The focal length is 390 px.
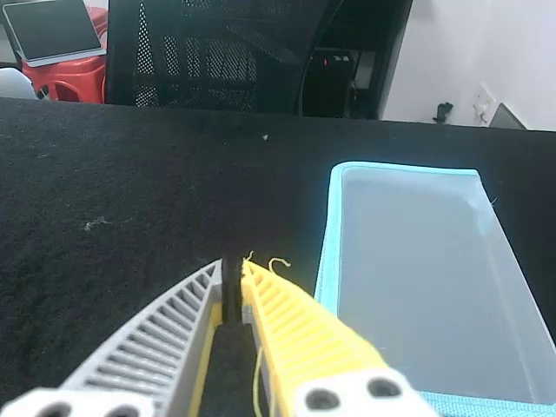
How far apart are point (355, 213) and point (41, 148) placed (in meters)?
0.303

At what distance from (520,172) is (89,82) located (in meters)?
1.100

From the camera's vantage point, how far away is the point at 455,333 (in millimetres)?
247

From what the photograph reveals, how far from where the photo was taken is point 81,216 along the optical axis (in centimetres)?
31.1

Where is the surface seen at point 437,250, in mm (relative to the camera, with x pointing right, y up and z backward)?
(127, -36, -298)

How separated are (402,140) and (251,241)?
0.721 feet

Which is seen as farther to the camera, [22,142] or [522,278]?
[22,142]

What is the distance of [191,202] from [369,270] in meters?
0.152

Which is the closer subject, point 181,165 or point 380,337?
point 380,337

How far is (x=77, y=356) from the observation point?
0.224 metres

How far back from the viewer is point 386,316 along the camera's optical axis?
0.245m

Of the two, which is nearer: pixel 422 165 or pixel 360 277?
pixel 360 277

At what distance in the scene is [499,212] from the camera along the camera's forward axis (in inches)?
13.14

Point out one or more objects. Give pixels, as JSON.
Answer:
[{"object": "black mesh chair", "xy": [227, 52]}]

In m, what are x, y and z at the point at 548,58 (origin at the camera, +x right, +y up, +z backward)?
(0.706, 0.364, -0.991)

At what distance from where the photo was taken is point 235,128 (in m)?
0.427

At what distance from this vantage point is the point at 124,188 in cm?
34.0

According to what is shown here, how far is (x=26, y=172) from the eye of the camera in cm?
35.1
